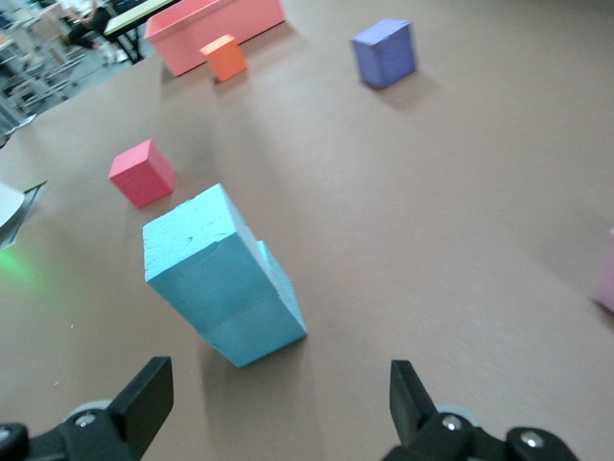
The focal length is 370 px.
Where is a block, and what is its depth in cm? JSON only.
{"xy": [207, 264], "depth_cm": 21.9}
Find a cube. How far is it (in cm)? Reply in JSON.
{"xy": [382, 47], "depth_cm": 46.3}
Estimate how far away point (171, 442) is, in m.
0.271
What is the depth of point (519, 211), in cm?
29.5
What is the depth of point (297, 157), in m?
0.464
